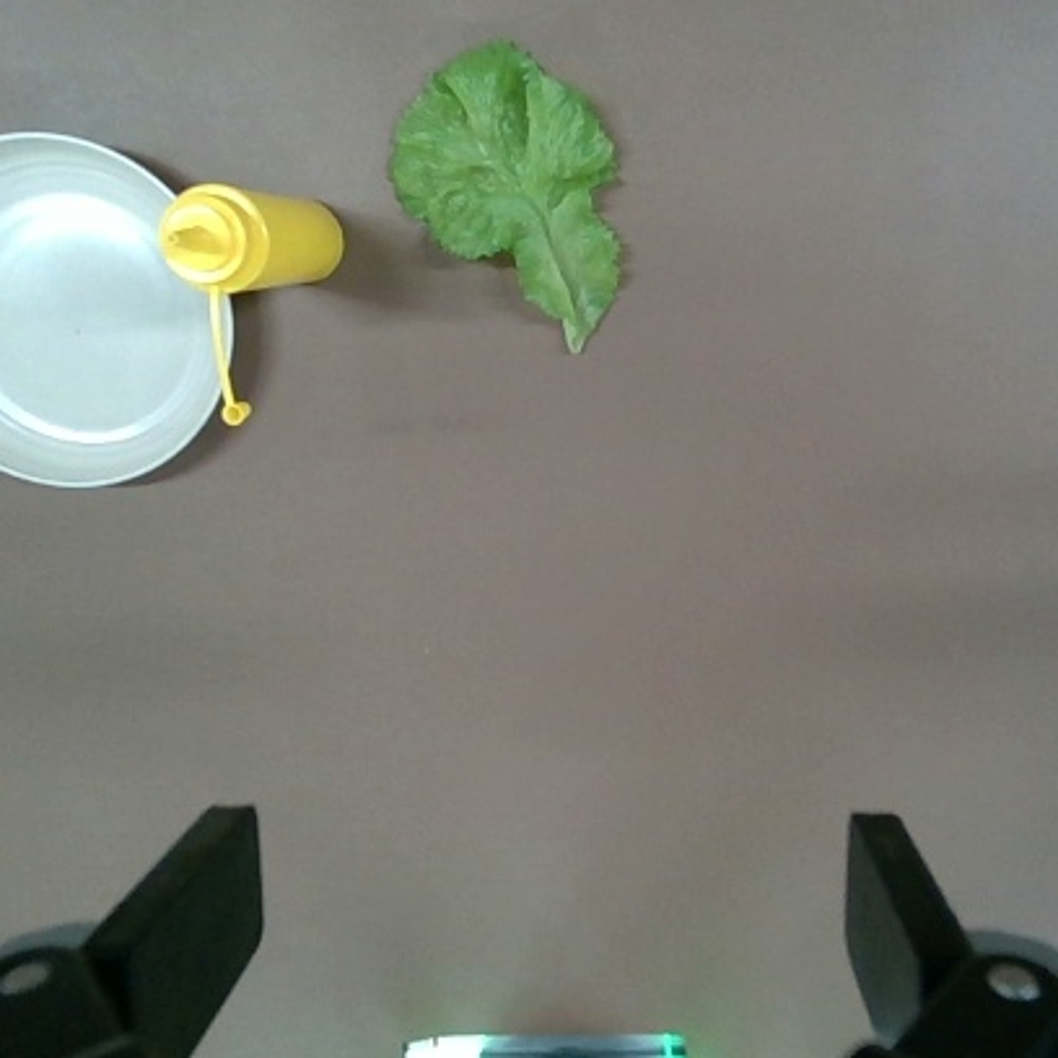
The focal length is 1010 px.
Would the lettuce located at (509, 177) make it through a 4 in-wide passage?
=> no
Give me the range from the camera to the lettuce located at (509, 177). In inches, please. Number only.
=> 22.2
